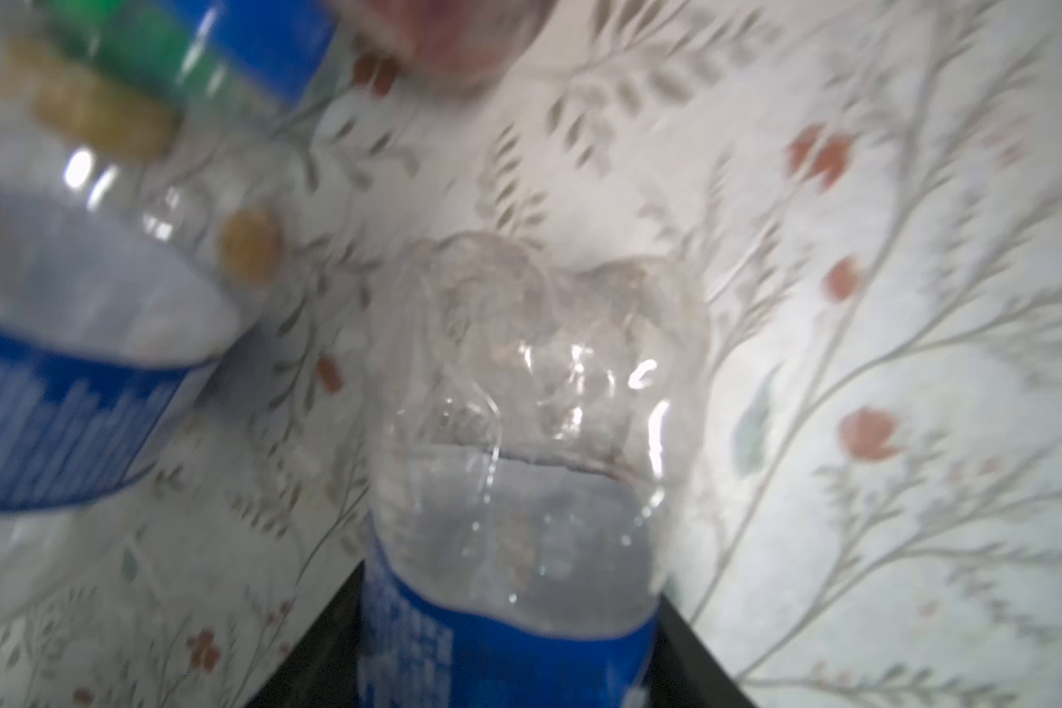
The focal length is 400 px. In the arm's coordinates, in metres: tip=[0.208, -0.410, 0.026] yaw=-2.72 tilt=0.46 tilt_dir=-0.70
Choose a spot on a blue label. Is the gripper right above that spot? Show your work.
Blue label: at (49, 426)
Going straight down, the gripper lands at: (504, 550)
Error right in the picture: about -0.078 m
Error up in the picture: about 0.039 m
Picture right, in the arm's axes = (cos(yaw), sin(yaw)) = (cos(-2.72), sin(-2.72)) = (-0.912, -0.409)
Picture up, in the arm's axes = (-sin(yaw), cos(yaw)) = (0.409, -0.912)
Move = error right * picture right + error up * picture up = -0.078 * (-0.912, -0.409) + 0.039 * (0.409, -0.912) = (0.087, -0.004) m
New position = tip + move = (0.208, -0.410) + (0.087, -0.004) = (0.295, -0.414) m
Length of the move = sqrt(0.087^2 + (-0.004)^2) = 0.087 m
Lined up (within 0.02 m)? 0.087 >= 0.02, so no
